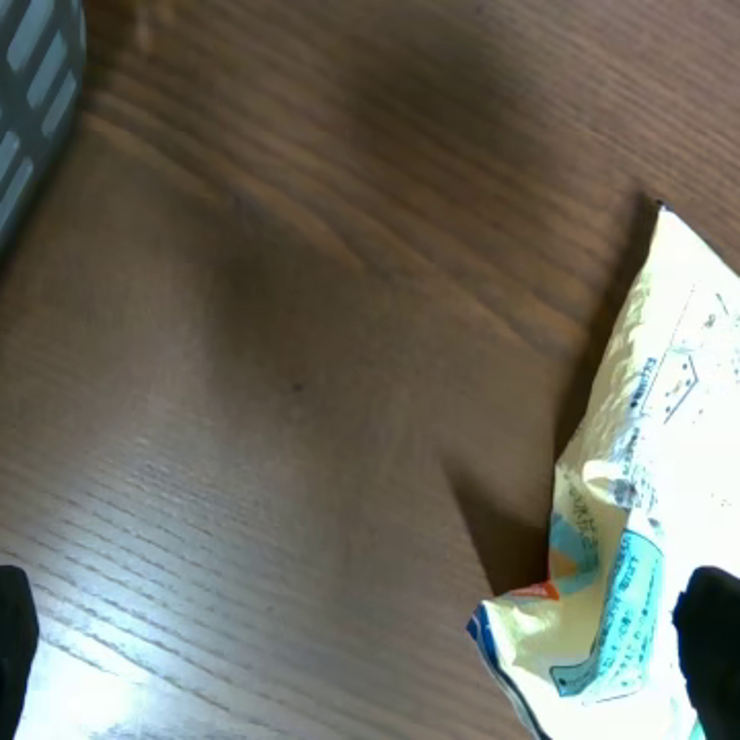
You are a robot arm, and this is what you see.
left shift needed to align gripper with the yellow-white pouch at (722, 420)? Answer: no
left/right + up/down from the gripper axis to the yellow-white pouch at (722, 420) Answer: 14.0cm right, 5.4cm down
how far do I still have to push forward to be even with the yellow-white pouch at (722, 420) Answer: approx. 14.4cm
